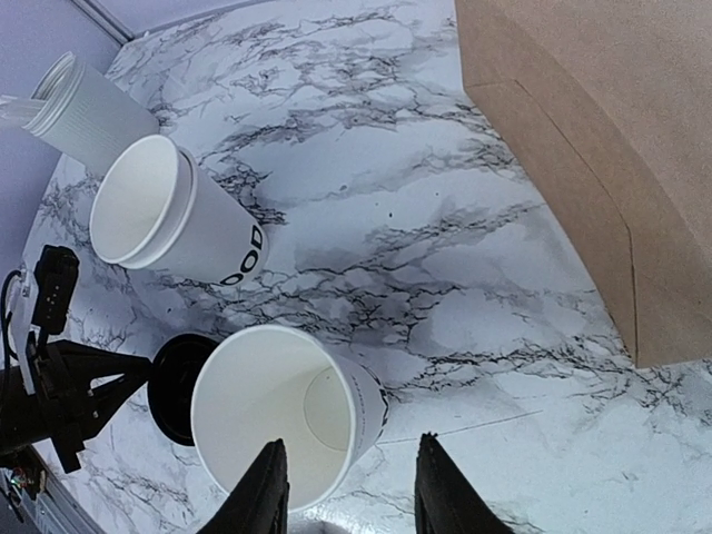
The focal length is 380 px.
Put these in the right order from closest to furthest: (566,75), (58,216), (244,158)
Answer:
(566,75) → (244,158) → (58,216)

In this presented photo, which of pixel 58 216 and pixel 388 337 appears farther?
pixel 58 216

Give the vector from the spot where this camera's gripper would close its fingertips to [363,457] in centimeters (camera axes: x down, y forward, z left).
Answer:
(8.2, 14.8, -1.0)

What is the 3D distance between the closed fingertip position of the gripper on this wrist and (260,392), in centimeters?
13.2

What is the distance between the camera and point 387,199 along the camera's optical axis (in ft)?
0.960

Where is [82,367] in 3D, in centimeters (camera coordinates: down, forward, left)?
(7.2, 21.8, 18.4)

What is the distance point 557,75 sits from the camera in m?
0.155

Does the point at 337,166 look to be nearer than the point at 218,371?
No

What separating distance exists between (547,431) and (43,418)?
332 millimetres

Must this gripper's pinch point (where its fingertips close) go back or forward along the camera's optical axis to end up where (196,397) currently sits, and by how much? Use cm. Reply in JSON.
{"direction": "forward", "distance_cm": 8.0}

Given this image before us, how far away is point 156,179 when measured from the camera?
0.797 feet

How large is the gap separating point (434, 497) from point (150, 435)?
1.092 ft

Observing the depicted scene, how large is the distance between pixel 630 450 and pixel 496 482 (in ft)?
0.305

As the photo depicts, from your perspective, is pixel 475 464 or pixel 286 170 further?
pixel 286 170

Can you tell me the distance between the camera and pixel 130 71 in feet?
1.758

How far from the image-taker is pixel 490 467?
212 mm

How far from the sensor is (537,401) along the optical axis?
0.215 m

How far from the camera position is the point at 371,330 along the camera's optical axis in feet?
0.878

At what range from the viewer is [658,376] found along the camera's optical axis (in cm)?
18.8

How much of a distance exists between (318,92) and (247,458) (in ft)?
1.058

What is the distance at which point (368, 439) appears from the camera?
0.592ft

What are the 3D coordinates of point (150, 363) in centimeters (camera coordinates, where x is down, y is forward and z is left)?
(8.1, 27.9, 16.0)

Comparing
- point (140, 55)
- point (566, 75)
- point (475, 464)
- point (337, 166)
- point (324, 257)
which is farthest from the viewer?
point (140, 55)

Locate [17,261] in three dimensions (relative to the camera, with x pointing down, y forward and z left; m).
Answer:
(-0.003, 0.526, 0.607)

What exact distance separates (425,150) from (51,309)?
0.958ft

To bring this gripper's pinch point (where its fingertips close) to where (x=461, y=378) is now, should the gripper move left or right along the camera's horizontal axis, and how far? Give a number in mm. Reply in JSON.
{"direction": "right", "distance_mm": 74}

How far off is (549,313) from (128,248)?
0.279 m
